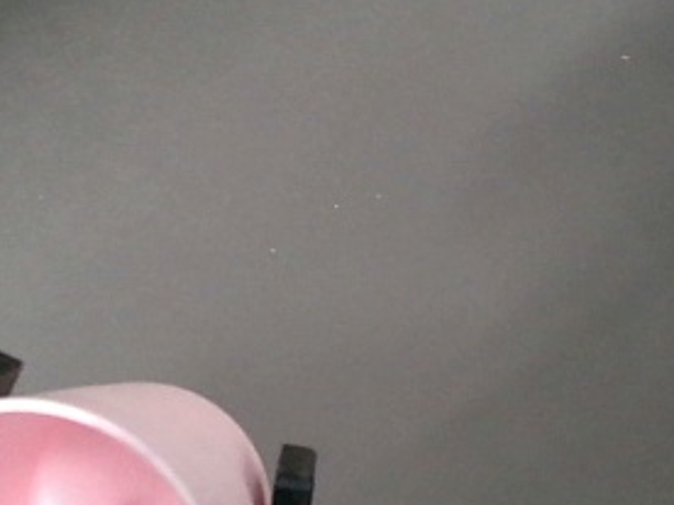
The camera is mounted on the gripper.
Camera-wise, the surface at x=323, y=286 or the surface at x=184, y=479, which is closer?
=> The surface at x=184, y=479.
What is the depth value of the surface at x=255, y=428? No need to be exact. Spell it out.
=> Fifty-four centimetres.
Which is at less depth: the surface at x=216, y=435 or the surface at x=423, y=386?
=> The surface at x=216, y=435.
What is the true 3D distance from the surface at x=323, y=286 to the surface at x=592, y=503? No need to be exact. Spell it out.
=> Twenty centimetres.
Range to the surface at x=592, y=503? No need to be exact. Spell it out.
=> Fifty-four centimetres.
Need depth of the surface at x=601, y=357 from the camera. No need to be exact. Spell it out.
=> Fifty-two centimetres.
